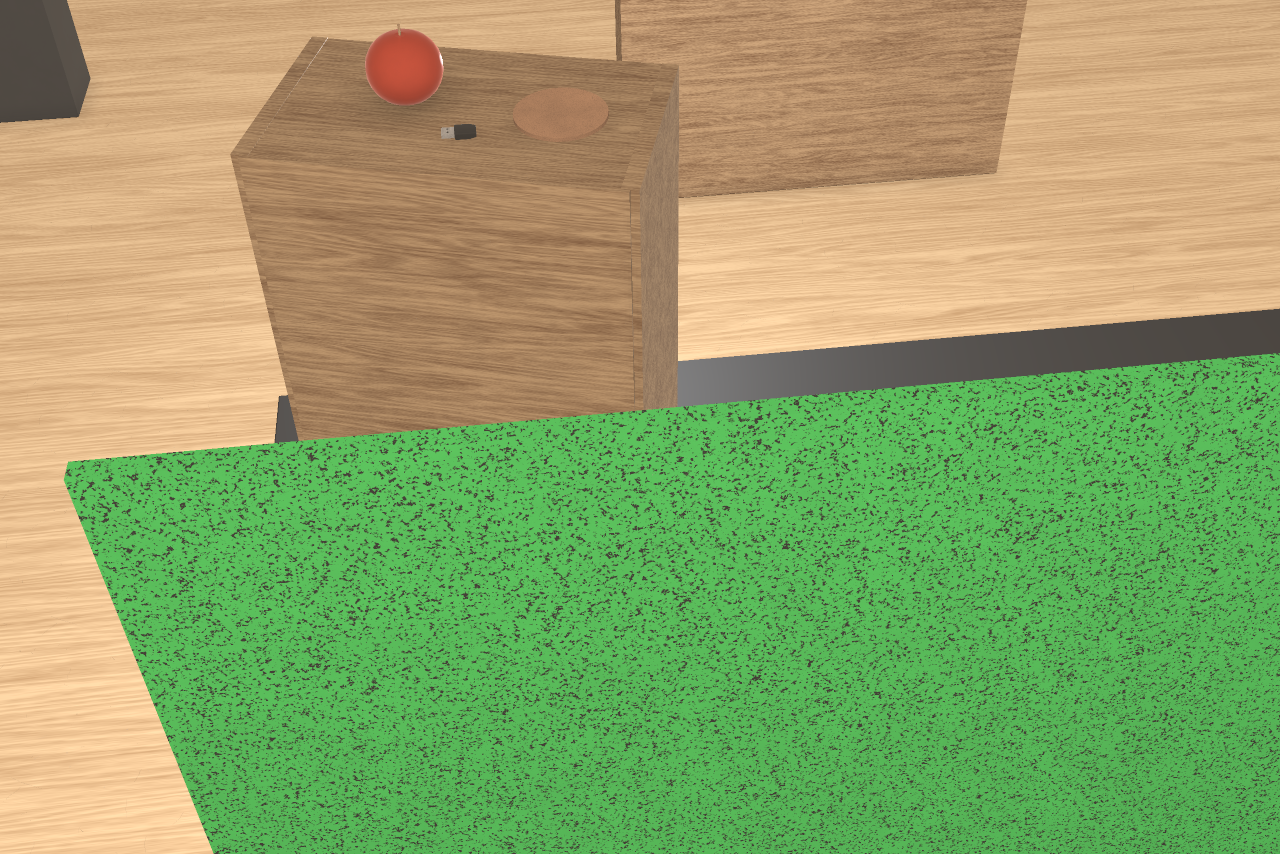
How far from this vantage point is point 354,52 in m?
1.443

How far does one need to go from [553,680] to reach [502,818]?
228 millimetres

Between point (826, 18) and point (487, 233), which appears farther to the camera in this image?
point (826, 18)

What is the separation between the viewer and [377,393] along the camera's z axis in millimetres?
1478

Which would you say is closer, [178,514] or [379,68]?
[178,514]

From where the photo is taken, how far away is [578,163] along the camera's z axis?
1.292m

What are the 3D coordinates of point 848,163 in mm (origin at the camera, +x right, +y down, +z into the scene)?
(492, -622, 3454)

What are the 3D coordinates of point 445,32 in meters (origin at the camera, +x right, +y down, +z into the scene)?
(-0.542, -1.099, 4.077)

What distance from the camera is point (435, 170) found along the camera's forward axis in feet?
4.224

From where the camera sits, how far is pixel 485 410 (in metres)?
1.468

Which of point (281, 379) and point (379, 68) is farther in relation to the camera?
point (281, 379)

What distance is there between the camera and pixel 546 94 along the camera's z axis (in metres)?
1.371

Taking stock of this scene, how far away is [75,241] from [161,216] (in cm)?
20.1

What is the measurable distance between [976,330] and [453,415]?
6.099 feet

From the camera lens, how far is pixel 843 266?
10.714 feet

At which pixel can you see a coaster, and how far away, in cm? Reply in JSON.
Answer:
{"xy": [560, 114], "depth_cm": 134.5}

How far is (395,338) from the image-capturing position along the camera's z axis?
1423 millimetres

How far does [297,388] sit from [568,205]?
1.281 ft
